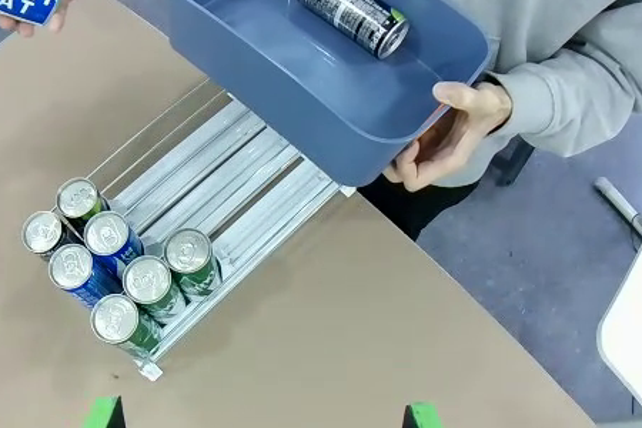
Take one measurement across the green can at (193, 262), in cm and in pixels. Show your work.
True span ~ 4.5 cm
Edges: (175, 272), (213, 253)
Apparent span = sqrt((213 - 175)**2 + (272 - 253)**2) = 42 px
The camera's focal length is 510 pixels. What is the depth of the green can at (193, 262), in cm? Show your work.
Depth = focal length * true span / apparent span = 510 * 4.5 / 42 = 54.6 cm
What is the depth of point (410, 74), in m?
0.479
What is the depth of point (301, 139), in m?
0.452
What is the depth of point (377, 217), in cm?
69.1
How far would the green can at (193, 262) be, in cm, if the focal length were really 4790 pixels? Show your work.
Depth = focal length * true span / apparent span = 4790 * 4.5 / 42 = 513.2 cm
